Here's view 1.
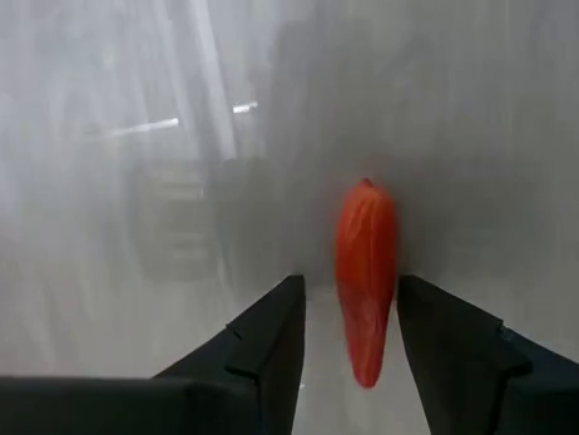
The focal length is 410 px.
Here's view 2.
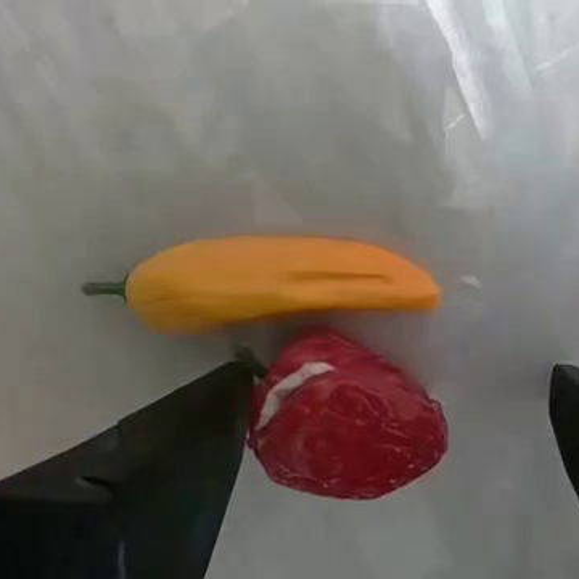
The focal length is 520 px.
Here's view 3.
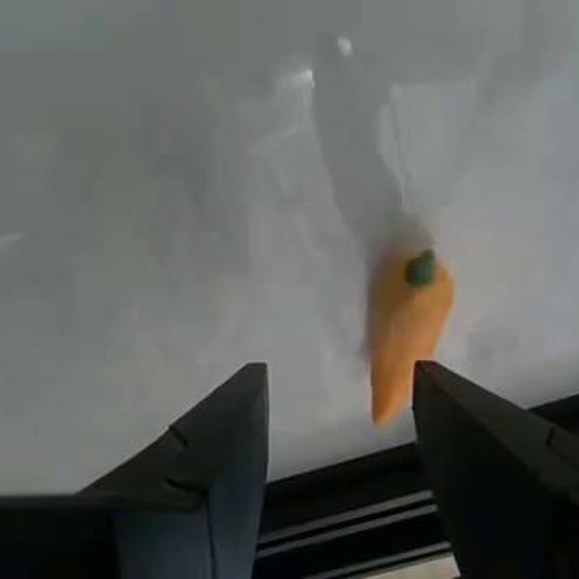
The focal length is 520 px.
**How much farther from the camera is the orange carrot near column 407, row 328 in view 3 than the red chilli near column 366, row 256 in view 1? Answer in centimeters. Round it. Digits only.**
4

